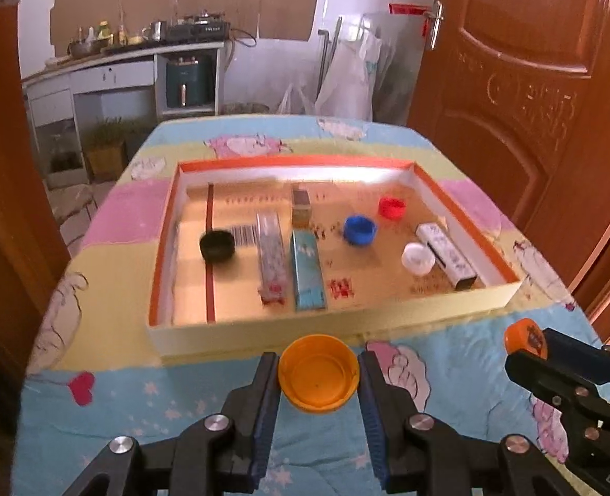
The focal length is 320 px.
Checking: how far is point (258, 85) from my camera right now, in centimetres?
It's about 185.8 cm away.
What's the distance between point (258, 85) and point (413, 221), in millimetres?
It comes to 1878 mm.
